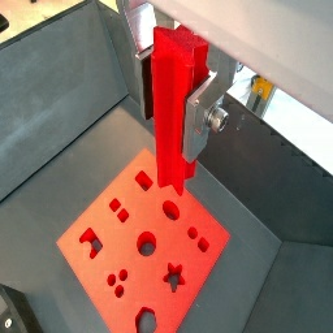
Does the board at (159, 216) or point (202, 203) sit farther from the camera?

point (202, 203)

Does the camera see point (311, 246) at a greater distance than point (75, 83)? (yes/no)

no

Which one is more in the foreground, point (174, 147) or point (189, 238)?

point (174, 147)

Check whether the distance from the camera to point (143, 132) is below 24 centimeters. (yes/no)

no

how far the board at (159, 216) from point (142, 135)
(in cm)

20.3 centimeters

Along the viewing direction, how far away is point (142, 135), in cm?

54.0 centimeters

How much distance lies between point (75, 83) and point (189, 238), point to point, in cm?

40.4 centimeters

